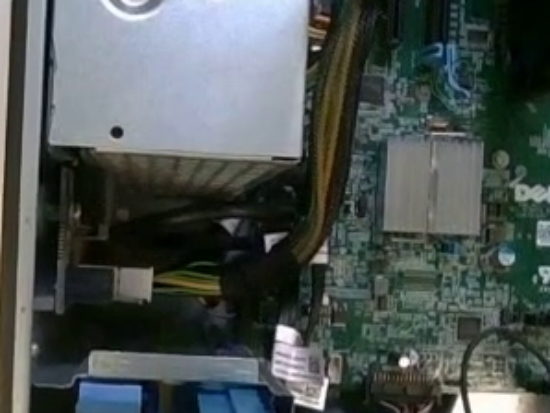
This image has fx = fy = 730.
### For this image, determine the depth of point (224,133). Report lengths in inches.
Looking through the camera, point (224,133) is about 7.1 inches away.

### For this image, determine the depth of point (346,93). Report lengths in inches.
Looking through the camera, point (346,93) is about 10.1 inches away.

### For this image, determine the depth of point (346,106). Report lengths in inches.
Looking through the camera, point (346,106) is about 10.1 inches away.

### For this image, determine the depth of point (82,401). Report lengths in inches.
Looking through the camera, point (82,401) is about 7.0 inches away.

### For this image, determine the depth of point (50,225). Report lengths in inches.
Looking through the camera, point (50,225) is about 7.8 inches away.

